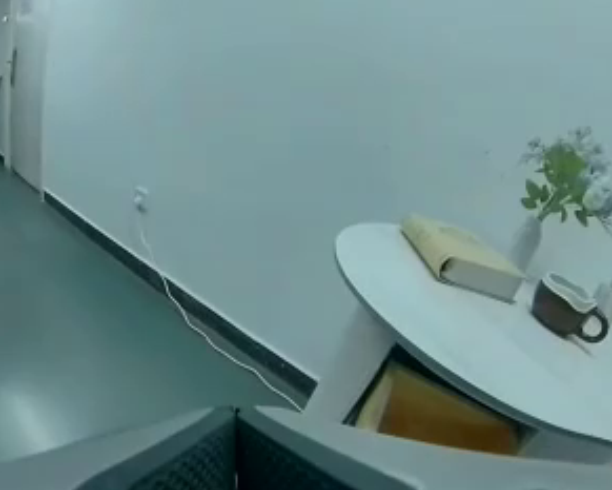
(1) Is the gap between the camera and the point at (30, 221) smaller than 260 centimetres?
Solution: Yes.
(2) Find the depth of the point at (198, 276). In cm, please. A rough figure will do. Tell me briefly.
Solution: About 127 centimetres.
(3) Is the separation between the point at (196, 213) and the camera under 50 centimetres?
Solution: No.
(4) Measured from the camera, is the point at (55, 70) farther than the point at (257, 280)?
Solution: Yes.
